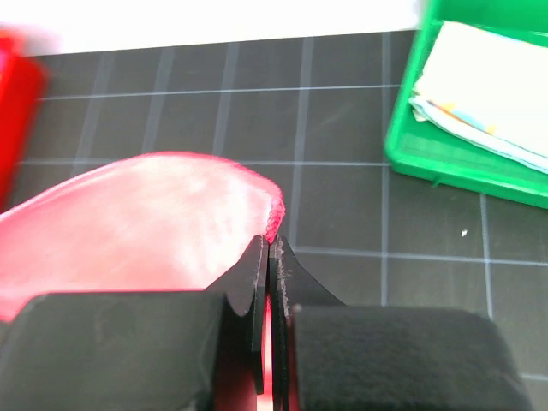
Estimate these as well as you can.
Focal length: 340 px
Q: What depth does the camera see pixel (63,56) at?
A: 54.7 centimeters
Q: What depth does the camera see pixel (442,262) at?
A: 35.9 centimeters
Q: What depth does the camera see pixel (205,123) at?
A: 46.1 centimeters
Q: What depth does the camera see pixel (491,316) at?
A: 33.7 centimeters
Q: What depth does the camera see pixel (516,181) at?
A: 31.3 centimeters
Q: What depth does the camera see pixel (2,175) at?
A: 47.4 centimeters
